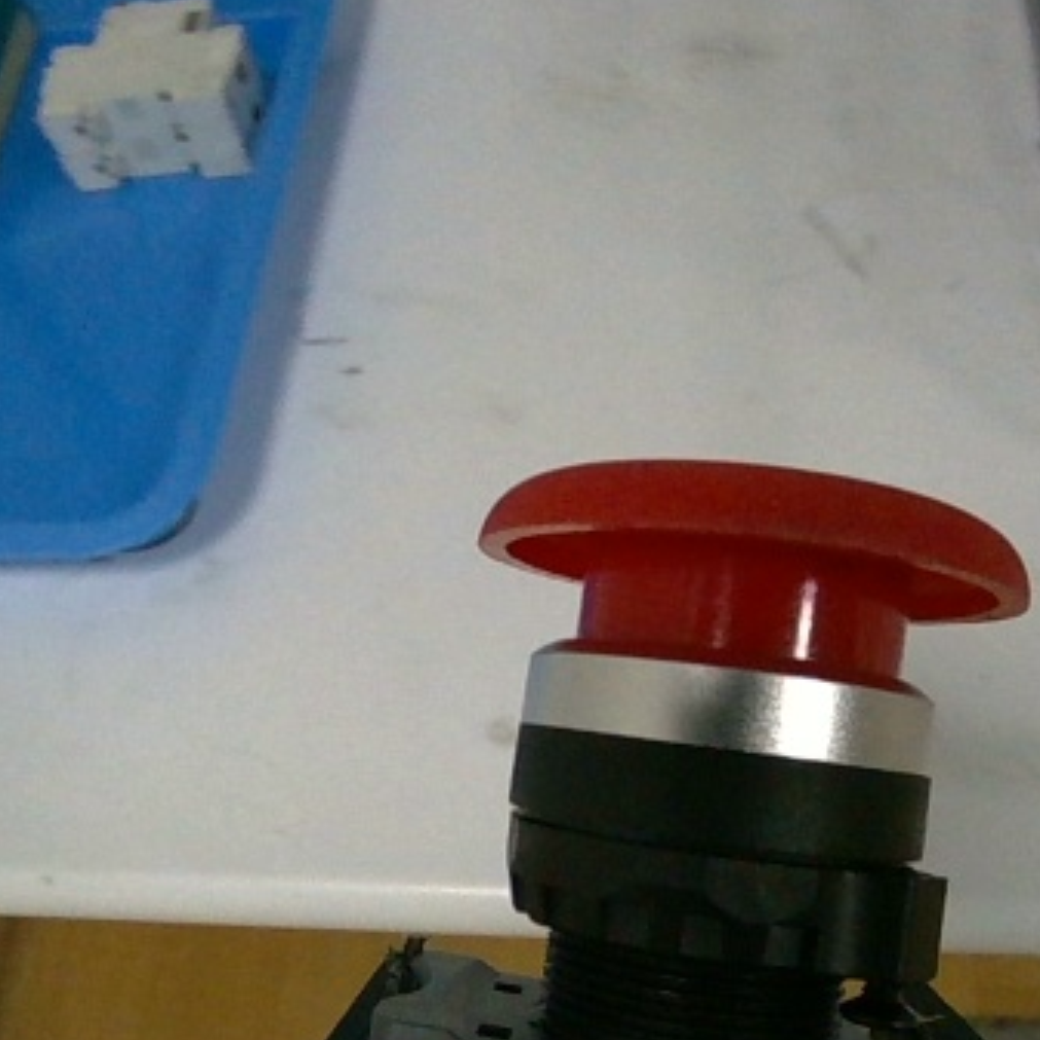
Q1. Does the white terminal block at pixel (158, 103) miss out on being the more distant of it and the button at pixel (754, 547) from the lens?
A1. no

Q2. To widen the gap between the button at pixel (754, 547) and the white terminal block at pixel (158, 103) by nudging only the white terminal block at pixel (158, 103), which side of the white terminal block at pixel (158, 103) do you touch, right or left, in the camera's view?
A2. right

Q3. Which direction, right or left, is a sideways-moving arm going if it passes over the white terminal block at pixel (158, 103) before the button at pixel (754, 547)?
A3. right

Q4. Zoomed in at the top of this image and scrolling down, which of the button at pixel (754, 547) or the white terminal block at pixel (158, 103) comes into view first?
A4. the white terminal block

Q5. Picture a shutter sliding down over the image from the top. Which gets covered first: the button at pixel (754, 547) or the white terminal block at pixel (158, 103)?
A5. the white terminal block

